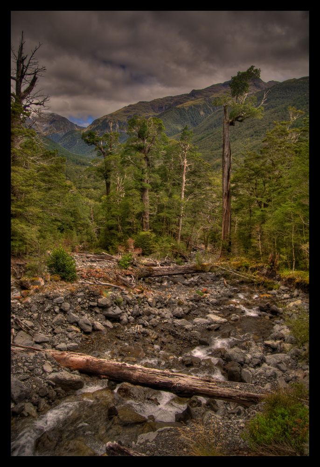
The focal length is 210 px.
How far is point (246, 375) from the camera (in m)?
5.098
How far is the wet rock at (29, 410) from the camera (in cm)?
384.0
